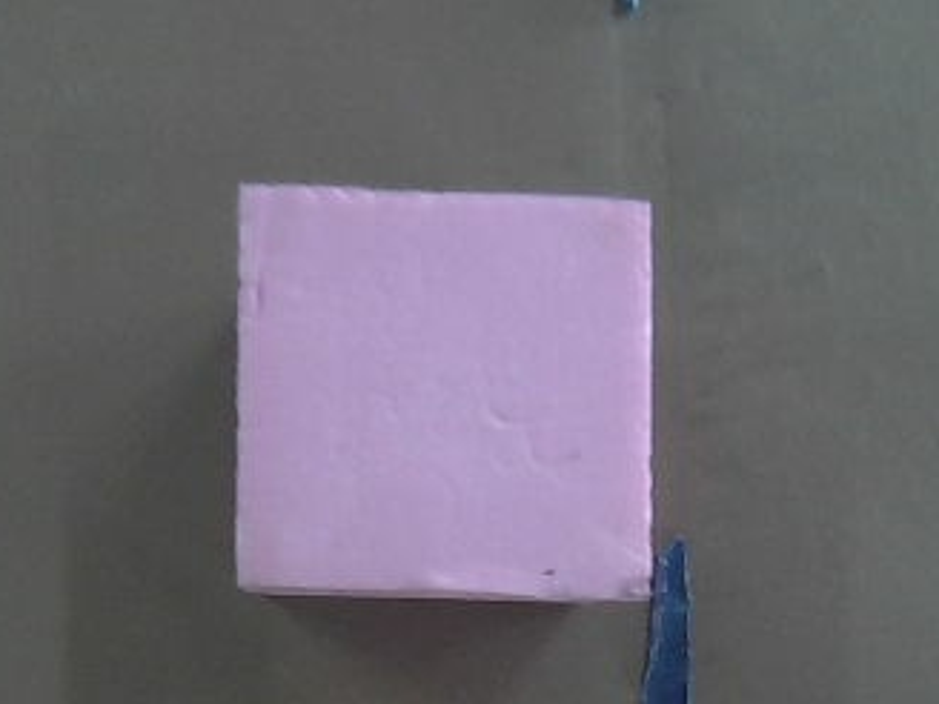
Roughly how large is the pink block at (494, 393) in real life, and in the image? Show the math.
Real span ≈ 6.0 cm
Opposite edges: (239, 393), (648, 393)
Span in pixels = 648 - 239 = 409 px
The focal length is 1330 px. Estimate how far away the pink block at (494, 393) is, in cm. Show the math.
Distance = focal length * real span / span in pixels = 1330 * 6.0 / 409 = 19.5 cm
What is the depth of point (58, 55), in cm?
25.1
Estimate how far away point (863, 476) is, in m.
0.260
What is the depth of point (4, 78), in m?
0.250
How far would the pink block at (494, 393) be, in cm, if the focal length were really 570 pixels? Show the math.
Distance = focal length * real span / span in pixels = 570 * 6.0 / 409 = 8.4 cm
